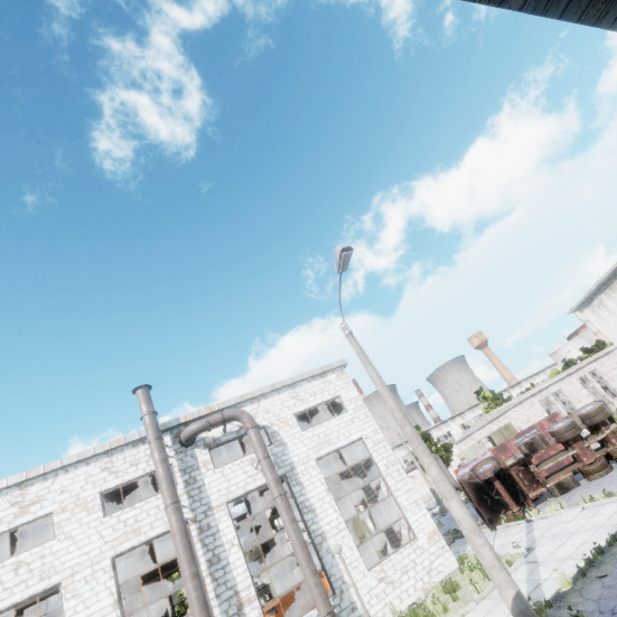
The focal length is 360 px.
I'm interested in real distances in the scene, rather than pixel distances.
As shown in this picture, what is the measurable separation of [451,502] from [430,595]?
7314mm

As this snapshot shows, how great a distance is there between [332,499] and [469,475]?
7.92 meters

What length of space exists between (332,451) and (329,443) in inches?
15.6

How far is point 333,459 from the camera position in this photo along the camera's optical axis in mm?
25156

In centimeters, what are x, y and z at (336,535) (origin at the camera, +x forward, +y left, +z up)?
(1548, -128, -1012)

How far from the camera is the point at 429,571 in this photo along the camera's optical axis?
50.0ft

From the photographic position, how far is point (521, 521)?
16.2 meters

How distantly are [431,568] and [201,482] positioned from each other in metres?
11.0

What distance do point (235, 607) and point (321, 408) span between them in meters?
12.3

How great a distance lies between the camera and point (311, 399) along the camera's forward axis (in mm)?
19404

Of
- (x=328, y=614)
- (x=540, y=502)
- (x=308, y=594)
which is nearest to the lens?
(x=328, y=614)

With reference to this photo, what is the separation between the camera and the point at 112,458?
52.0 feet

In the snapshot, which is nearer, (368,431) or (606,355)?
(368,431)

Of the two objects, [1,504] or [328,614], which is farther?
[1,504]

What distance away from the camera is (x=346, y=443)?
1818 cm

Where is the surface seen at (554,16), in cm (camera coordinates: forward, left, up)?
(506, -347, 408)

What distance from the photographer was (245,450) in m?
27.3

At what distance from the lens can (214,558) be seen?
14.2 m

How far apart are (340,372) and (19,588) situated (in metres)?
15.9

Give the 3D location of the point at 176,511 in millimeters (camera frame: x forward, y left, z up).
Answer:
(13965, 5146, -7988)

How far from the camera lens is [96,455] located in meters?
15.7

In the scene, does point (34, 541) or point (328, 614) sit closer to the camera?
point (328, 614)

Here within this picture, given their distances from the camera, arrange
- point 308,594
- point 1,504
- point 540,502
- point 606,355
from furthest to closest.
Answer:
1. point 606,355
2. point 540,502
3. point 308,594
4. point 1,504
